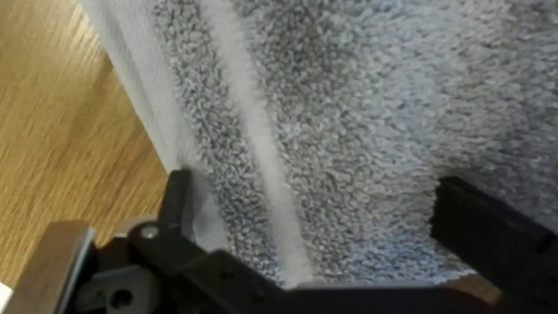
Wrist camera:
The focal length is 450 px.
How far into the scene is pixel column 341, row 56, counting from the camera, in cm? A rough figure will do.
14
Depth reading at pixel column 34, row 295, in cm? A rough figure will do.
9
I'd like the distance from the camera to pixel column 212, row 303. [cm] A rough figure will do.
9
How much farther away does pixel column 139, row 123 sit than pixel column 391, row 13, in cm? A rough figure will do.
3
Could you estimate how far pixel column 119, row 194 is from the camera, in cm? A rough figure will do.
18
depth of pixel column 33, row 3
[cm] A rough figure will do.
16
